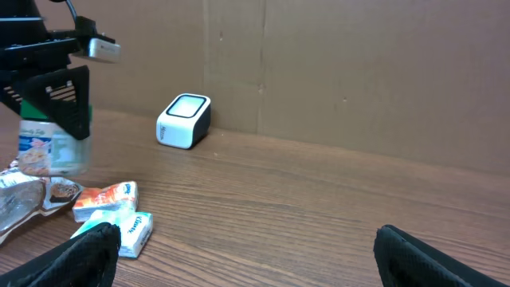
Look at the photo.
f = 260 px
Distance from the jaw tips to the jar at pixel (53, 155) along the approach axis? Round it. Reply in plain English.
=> In the gripper's forward direction, the gap from the tips to the jar at pixel (53, 155) measures 0.18 metres.
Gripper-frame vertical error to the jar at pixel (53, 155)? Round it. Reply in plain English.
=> The TCP, moving up or down in the end effector's frame to center on the jar at pixel (53, 155), needs to go 0.06 metres down.
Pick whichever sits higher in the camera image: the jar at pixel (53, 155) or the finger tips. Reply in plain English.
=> In the camera image, the jar at pixel (53, 155) appears higher than the finger tips.
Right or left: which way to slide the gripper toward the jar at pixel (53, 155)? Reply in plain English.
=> The lateral correction needed for the jar at pixel (53, 155) is to the left.
